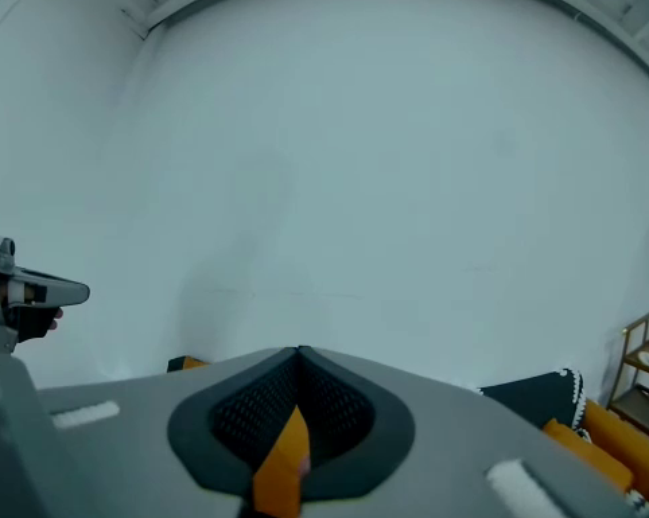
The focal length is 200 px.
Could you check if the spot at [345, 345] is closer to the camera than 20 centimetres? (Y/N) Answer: N.
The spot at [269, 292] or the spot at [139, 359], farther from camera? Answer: The spot at [139, 359].
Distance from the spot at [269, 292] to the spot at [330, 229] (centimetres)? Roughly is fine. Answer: 27 centimetres.
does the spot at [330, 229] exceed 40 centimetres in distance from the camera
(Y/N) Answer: Y.
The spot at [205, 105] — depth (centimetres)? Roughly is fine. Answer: 64 centimetres.
